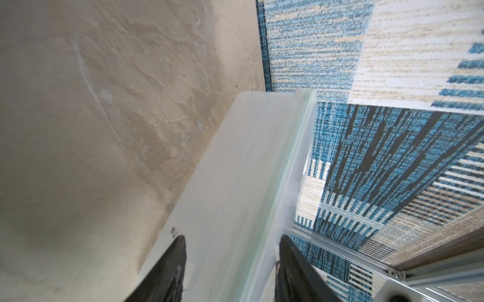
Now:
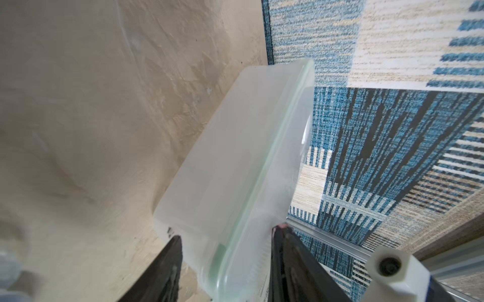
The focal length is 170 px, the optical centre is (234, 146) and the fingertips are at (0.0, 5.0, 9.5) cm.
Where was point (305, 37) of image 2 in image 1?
[304, 52]
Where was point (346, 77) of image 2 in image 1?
[346, 93]
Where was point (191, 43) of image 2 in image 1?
[178, 79]
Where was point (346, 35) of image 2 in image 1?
[348, 52]
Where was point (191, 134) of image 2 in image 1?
[182, 176]
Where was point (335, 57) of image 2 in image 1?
[335, 73]
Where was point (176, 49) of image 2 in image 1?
[159, 90]
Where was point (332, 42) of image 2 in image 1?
[333, 58]
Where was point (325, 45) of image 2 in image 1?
[325, 60]
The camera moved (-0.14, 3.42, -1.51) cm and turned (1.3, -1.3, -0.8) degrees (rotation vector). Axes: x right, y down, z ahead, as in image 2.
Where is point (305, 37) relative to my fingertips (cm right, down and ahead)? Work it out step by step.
Match in image 1: (304, 52)
Lens distortion: small
Without the rotation = (304, 52) rotated by (-1.3, 1.3, 0.8) degrees = (309, 57)
Disparity in y = 57 - 37 = 20 px
Pixels from centre = 57 - 146 = -89 px
Depth = (focal length × move down - pixels from centre × move ahead) / disparity = (170 × 3.42 - (-89) × (-1.51)) / 20 = (581.4 - 134.39) / 20 = 447.01 / 20 = 22.4 cm
Right of the camera ≈ 9.5 cm
Down from the camera ≈ -13.6 cm
Offset = (right, down, depth) - fingertips = (9.5, -13.6, 22.4) - (0.0, 5.0, 9.5) = (9.5, -18.6, 12.9) cm
Between the fingers? no
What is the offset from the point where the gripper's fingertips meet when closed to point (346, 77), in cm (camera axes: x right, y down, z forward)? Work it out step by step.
Match in image 1: (346, 93)
Lens distortion: small
Without the rotation = (346, 93) rotated by (-1.3, 1.3, 0.8) degrees = (352, 98)
Disparity in y = 98 - 77 = 21 px
Pixels from centre = 98 - 146 = -48 px
Depth = (focal length × move down - pixels from centre × move ahead) / disparity = (170 × 3.42 - (-48) × (-1.51)) / 21 = (581.4 - 72.48) / 21 = 508.92 / 21 = 24.2 cm
Right of the camera ≈ 16.1 cm
Down from the camera ≈ -9.3 cm
Offset = (right, down, depth) - fingertips = (16.1, -9.3, 24.2) - (0.0, 5.0, 9.5) = (16.1, -14.3, 14.7) cm
Between the fingers? no
